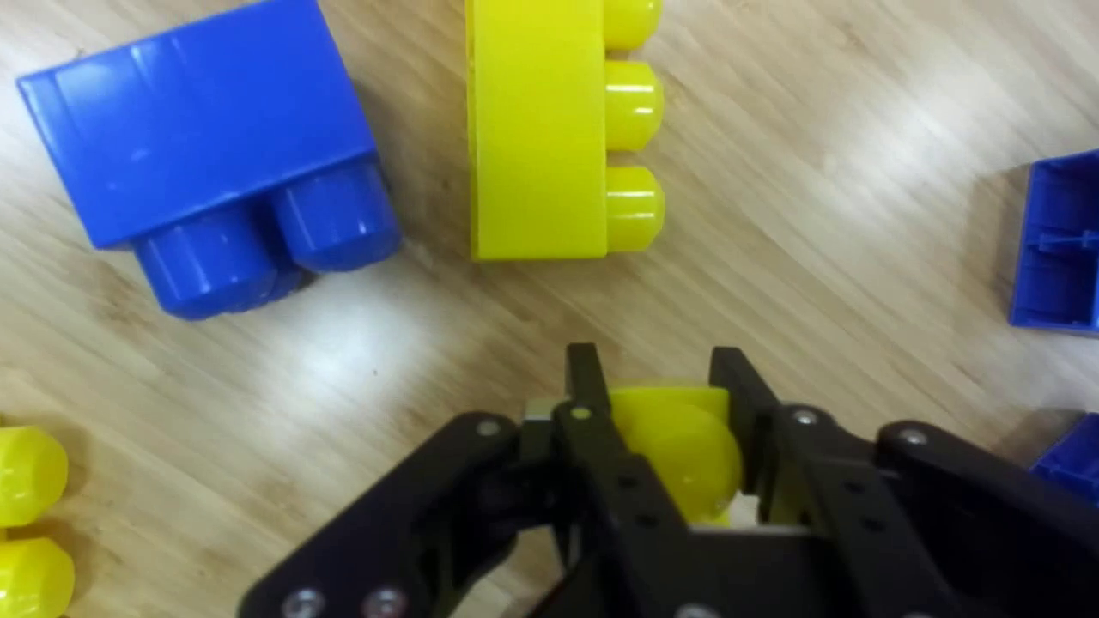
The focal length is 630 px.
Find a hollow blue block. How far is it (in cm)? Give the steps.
Pixel: (1059, 245)
Edge pixels: (1054, 158), (1054, 329)
Apparent size = 329 - 158 = 171 px
Real size ≈ 6.3 cm
Distance from the camera = focal length · real size / apparent size = 630 · 6.3 / 171 = 23.2 cm
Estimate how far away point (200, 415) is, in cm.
19.5
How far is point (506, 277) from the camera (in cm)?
20.8
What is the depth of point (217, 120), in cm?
13.7
